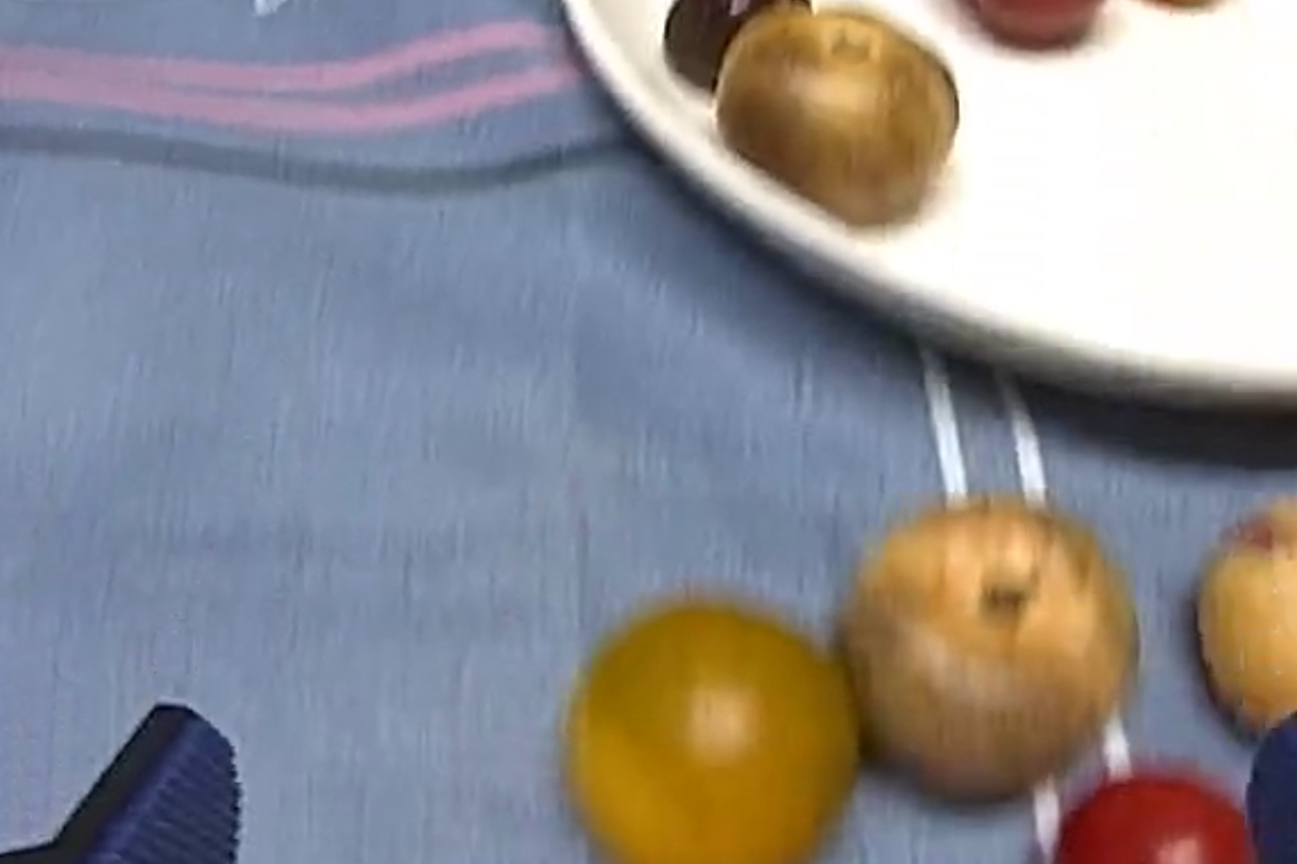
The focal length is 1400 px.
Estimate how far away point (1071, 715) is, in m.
0.18
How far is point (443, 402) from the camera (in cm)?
23.6
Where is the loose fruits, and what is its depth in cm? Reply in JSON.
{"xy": [978, 645], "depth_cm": 18.2}
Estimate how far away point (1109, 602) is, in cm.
19.0
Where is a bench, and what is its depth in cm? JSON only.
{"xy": [60, 486], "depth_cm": 21.4}
